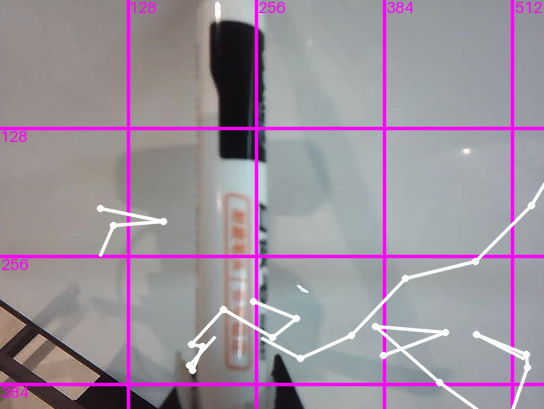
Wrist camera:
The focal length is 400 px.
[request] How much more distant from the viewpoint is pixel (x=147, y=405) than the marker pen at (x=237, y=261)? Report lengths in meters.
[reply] 0.336 meters
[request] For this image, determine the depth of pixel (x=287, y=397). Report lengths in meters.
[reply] 0.083 meters
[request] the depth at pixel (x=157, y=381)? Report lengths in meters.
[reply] 0.397 meters
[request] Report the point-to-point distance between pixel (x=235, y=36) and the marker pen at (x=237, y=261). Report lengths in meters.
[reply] 0.048 meters
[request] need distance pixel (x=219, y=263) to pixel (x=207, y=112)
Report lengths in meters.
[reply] 0.032 meters
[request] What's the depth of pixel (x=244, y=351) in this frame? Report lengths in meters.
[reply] 0.084 meters
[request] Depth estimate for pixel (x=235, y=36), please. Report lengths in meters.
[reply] 0.087 meters
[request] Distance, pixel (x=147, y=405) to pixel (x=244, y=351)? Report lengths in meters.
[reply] 0.400 meters
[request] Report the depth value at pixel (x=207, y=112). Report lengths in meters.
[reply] 0.085 meters
